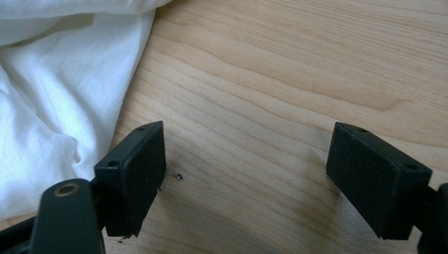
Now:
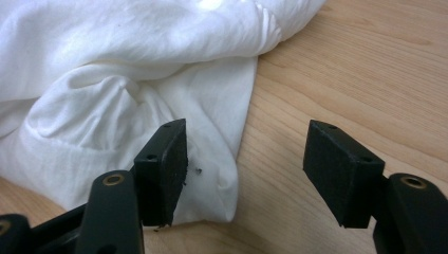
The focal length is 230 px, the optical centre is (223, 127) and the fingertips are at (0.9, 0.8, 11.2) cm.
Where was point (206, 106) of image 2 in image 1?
[70, 75]
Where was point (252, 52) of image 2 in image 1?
[139, 7]
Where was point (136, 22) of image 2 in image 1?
out of view
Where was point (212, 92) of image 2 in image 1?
[85, 58]
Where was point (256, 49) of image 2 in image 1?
[144, 3]
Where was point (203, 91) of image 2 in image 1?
[70, 58]
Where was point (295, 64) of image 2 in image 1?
[199, 19]
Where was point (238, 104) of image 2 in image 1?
[118, 69]
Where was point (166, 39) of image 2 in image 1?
out of view
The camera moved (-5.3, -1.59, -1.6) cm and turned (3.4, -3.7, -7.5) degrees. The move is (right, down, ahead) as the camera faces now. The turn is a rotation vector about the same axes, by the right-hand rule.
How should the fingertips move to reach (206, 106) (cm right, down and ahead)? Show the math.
Same point in image 1: (70, 75)
Lens distortion: small
Without the rotation = (70, 75) rotated by (-3.4, 3.7, 7.5) degrees = (99, 73)
Shift in x = 99 − 206 = -107 px
Pixels from centre = 99 − 223 = -124 px
Depth = (focal length × move right − pixels from centre × move ahead) / shift = (230 × (-5.3) − (-124) × (-1.6)) / (-107) = (-1219 − 198.4) / (-107) = -1417.4 / (-107) = 13.2 cm
Right of the camera = (x − centre x) × depth / focal length = (206 − 223) × 13.2 / 230 = -1.0 cm
Down from the camera = (y − centre y) × depth / focal length = (106 − 127) × 13.2 / 230 = -1.2 cm
From the fingertips = (right, down, depth) − fingertips = (-1.0, -1.2, 13.2) − (0.9, 0.8, 11.2) = (-1.9, -2.0, 2.0) cm
Between the fingers? no
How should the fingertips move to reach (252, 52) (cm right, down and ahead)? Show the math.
Same point in image 1: (139, 7)
Lens distortion: small
Without the rotation = (139, 7) rotated by (-3.4, 3.7, 7.5) degrees = (172, 17)
Shift in x = 172 − 252 = -80 px
Pixels from centre = 172 − 223 = -51 px
Depth = (focal length × move right − pixels from centre × move ahead) / shift = (230 × (-5.3) − (-51) × (-1.6)) / (-80) = (-1219 − 81.6) / (-80) = -1300.6 / (-80) = 16.3 cm
Right of the camera = (x − centre x) × depth / focal length = (252 − 223) × 16.3 / 230 = 2.1 cm
Down from the camera = (y − centre y) × depth / focal length = (52 − 127) × 16.3 / 230 = -5.3 cm
From the fingertips = (right, down, depth) − fingertips = (2.1, -5.3, 16.3) − (0.9, 0.8, 11.2) = (1.2, -6.1, 5.1) cm
Between the fingers? no
